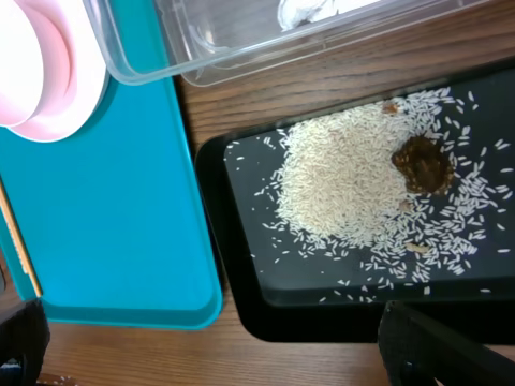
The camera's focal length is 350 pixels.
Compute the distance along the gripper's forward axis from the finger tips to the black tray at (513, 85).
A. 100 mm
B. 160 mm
B. 160 mm
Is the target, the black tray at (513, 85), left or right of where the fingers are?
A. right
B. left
A. right
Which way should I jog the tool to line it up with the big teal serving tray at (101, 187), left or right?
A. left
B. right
A. left
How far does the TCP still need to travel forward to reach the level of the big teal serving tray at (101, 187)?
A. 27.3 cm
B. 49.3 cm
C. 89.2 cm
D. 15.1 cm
A. 27.3 cm
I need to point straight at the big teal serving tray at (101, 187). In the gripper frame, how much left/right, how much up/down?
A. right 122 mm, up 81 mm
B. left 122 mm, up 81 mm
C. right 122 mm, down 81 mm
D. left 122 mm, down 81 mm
D. left 122 mm, down 81 mm
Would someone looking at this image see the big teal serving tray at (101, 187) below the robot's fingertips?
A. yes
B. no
B. no
